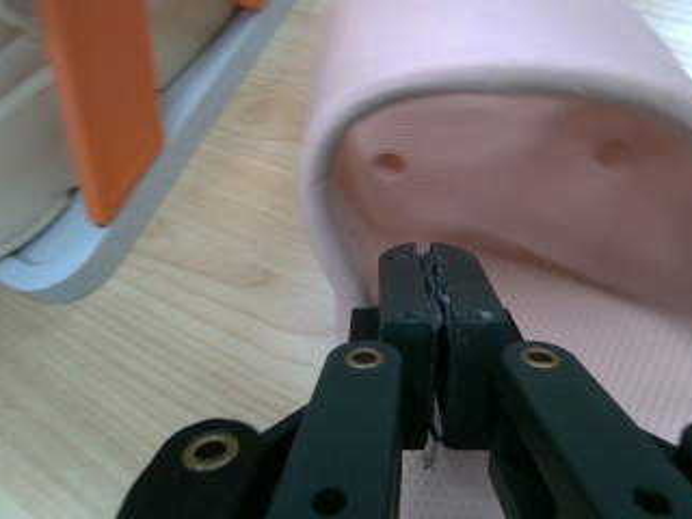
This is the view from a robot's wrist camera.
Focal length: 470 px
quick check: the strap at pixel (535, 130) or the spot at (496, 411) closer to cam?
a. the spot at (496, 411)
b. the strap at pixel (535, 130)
a.
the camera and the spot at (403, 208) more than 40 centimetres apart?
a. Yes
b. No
b.
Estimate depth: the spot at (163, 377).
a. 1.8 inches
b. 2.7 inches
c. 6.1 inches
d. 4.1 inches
c.
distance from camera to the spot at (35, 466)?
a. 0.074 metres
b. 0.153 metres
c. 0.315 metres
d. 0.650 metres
b.
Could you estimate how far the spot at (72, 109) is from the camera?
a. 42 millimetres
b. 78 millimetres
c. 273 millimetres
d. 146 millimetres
d.
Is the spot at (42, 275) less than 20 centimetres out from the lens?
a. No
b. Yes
b.
